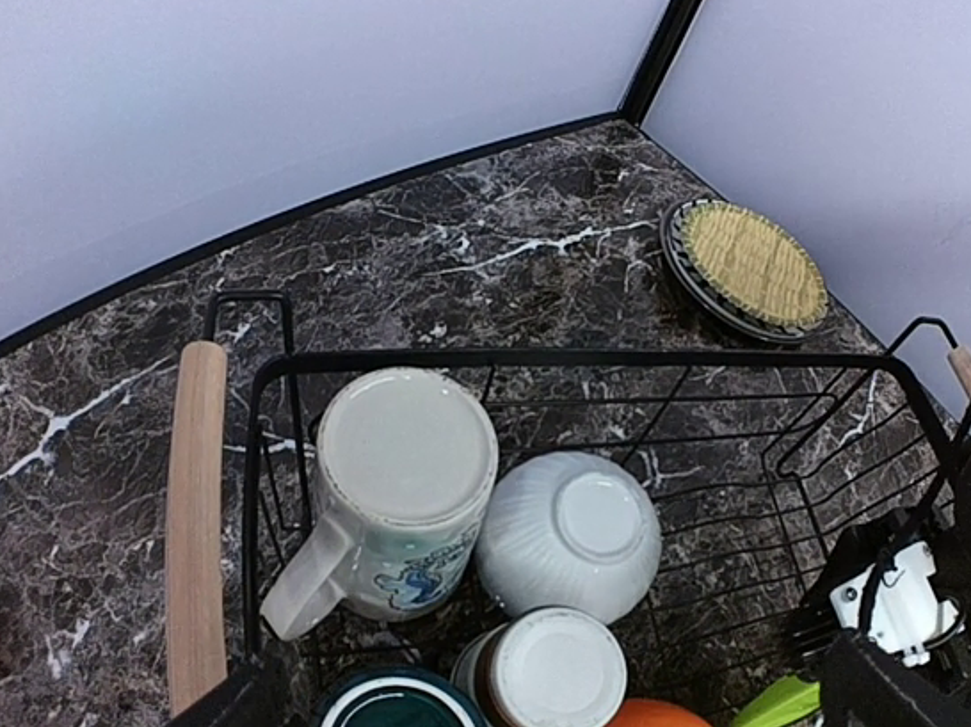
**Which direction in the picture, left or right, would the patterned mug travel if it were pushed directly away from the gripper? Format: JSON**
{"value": "left"}

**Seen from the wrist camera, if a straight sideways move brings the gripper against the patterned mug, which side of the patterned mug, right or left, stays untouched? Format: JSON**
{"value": "left"}

